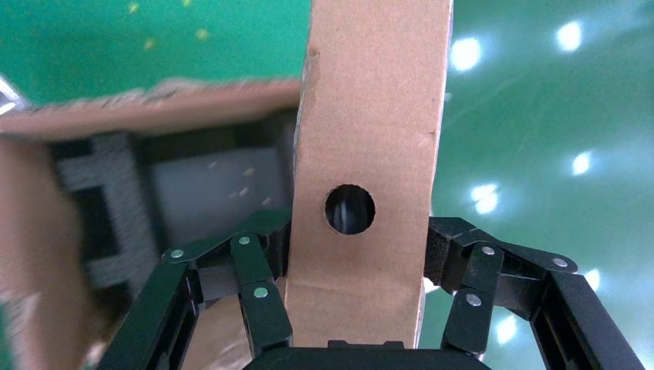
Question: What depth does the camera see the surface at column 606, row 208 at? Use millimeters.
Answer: It's roughly 829mm from the lens.

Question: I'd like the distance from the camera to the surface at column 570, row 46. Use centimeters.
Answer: Maybe 74.0cm.

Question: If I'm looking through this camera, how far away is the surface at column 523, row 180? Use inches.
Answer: 29.3in, roughly.

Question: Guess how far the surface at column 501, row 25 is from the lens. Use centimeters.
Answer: Around 68.1cm.

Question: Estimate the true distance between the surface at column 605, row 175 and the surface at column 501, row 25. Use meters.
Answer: Approximately 0.464m.

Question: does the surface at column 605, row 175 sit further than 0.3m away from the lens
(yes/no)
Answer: Yes

